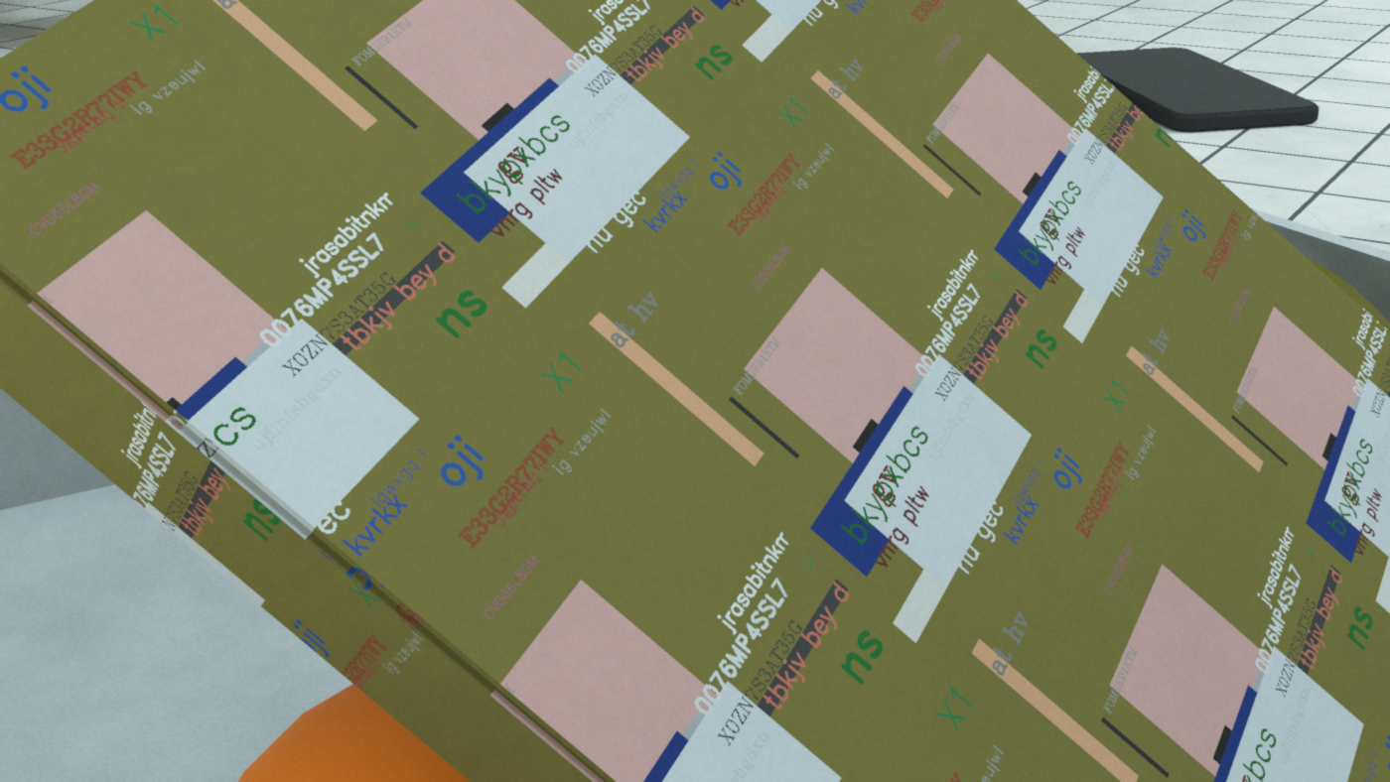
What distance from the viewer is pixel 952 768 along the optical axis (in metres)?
0.161

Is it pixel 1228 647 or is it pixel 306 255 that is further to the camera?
pixel 1228 647

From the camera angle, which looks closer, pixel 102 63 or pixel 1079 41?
pixel 102 63

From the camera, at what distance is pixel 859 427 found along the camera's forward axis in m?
0.177

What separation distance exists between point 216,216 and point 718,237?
0.056 meters

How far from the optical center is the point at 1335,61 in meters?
0.836

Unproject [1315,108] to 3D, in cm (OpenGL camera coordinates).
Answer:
(27.9, 12.7, -71.0)

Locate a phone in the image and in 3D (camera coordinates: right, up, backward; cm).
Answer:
[1198, 91], at (23.6, 14.1, -74.2)

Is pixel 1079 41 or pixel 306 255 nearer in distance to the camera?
pixel 306 255

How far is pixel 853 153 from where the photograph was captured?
0.198 metres

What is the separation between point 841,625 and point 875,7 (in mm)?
92

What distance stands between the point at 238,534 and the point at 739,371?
0.183ft

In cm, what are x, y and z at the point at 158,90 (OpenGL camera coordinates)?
(-5.3, 3.0, -15.6)

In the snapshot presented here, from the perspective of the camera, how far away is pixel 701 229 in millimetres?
180

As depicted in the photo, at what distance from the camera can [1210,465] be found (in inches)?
7.90

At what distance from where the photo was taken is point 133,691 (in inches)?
12.26

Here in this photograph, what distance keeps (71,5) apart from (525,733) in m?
1.108

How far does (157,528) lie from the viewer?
375mm
